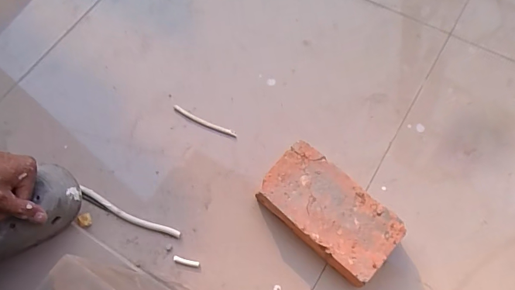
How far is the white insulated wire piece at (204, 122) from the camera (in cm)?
62.2
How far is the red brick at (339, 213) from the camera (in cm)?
53.4
